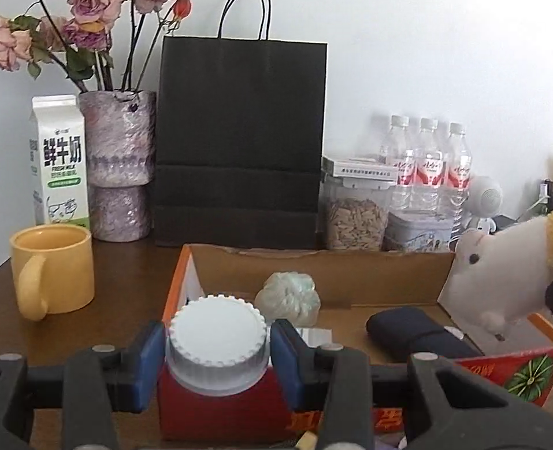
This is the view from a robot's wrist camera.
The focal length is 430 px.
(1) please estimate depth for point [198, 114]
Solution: Roughly 62.5 centimeters
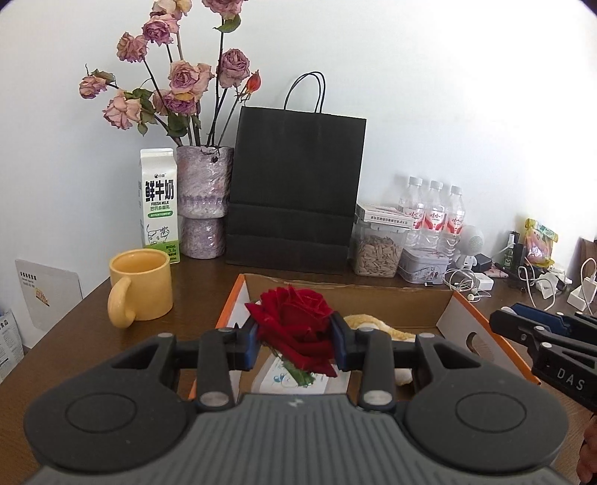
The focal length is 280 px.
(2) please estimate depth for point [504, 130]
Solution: Roughly 58.9 centimeters
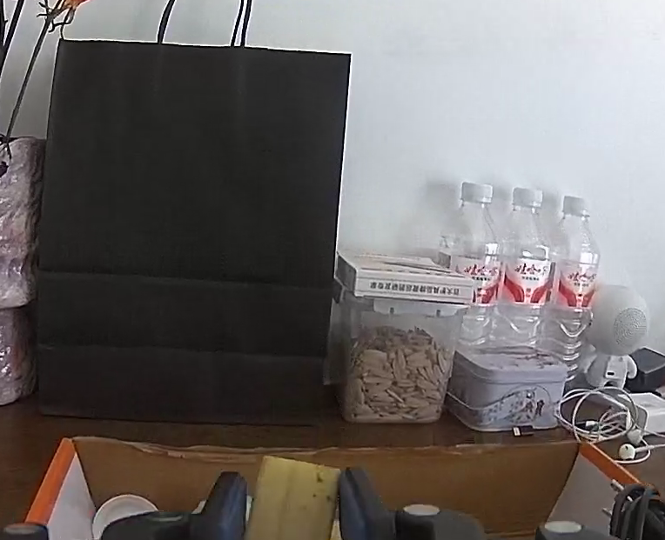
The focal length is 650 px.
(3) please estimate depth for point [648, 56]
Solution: Roughly 71.1 centimeters
